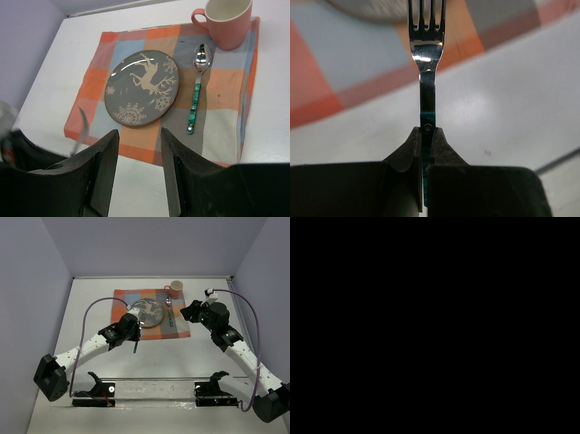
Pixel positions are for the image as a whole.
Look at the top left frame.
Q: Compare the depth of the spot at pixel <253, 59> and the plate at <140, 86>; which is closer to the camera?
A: spot at pixel <253, 59>
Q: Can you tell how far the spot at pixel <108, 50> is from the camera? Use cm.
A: 58.1
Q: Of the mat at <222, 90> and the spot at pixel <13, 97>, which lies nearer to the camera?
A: mat at <222, 90>
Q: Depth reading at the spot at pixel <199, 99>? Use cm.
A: 39.1
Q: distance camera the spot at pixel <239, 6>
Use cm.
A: 33.5
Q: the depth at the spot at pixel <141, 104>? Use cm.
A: 44.8
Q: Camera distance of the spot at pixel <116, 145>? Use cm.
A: 13.1
